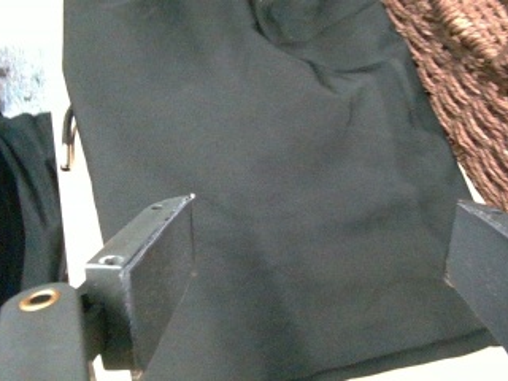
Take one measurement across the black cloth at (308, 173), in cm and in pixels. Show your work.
Physical size ≈ 19.9 cm
Opposite edges: (98, 205), (449, 152)
Apparent size = sqrt((449 - 98)^2 + (205 - 152)^2) = 355 px
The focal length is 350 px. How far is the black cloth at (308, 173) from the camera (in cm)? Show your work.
Depth = focal length * physical size / apparent size = 350 * 19.9 / 355 = 19.6 cm
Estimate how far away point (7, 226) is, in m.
0.245
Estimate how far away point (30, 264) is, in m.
0.245
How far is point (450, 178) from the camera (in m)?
0.197
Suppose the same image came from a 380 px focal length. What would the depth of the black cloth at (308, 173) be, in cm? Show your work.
Depth = focal length * physical size / apparent size = 380 * 19.9 / 355 = 21.3 cm
